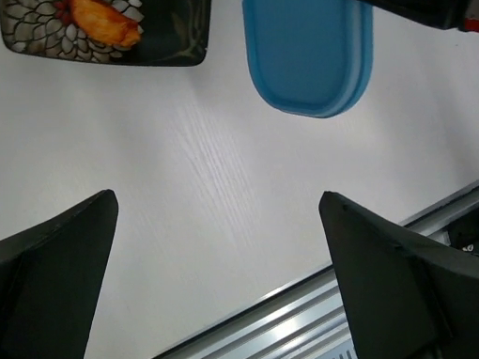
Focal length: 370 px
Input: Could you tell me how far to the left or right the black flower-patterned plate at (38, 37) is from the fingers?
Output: left: 176 mm
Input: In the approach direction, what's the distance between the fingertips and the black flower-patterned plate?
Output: about 220 mm
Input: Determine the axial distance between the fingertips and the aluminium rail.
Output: about 56 mm
